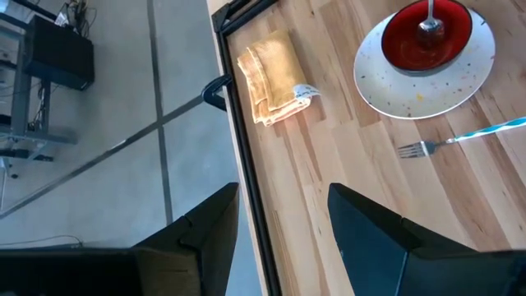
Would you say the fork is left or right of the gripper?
right
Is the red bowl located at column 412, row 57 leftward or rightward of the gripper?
right
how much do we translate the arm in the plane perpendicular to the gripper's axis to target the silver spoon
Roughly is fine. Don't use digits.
right twenty-four centimetres, then up nine centimetres
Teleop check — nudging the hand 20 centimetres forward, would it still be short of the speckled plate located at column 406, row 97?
yes
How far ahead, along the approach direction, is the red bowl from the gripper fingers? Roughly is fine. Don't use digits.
thirty-five centimetres
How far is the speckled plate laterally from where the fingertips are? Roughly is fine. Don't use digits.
right twenty-three centimetres
